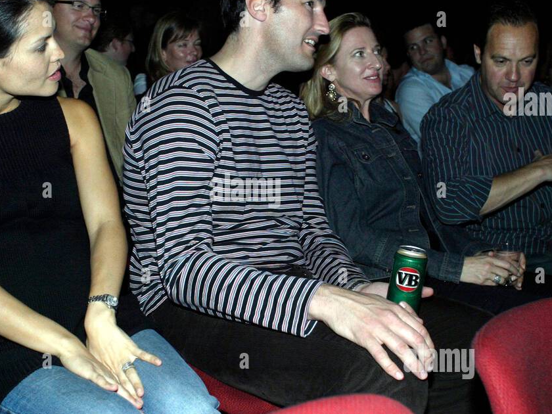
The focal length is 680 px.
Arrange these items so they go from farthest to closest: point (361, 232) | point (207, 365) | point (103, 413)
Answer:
point (361, 232)
point (207, 365)
point (103, 413)

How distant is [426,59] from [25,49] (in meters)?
3.03

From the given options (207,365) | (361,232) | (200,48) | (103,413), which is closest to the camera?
(103,413)

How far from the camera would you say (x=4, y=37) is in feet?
5.11

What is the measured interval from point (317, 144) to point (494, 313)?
0.75 metres

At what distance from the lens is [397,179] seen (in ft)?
7.45

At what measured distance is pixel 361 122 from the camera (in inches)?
92.2

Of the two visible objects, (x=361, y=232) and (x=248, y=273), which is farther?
(x=361, y=232)

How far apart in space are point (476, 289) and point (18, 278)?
4.56 feet

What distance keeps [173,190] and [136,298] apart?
406mm

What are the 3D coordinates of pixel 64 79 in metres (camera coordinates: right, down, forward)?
(-0.99, -0.60, 3.15)

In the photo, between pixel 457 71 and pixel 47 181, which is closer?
pixel 47 181

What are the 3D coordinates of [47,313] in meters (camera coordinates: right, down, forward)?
(-0.53, 0.25, 1.55)

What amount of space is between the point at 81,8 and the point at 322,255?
6.32 ft

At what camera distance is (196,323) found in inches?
65.7

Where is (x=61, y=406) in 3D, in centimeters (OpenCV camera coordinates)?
(-43, 40, 132)

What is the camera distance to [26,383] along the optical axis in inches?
54.9

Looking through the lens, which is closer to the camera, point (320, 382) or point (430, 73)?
point (320, 382)

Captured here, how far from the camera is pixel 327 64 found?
2.45 metres

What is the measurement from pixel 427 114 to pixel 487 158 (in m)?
0.27

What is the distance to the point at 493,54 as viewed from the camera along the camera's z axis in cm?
257

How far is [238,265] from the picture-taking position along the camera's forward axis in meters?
1.51

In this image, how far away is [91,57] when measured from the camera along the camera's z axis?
140 inches
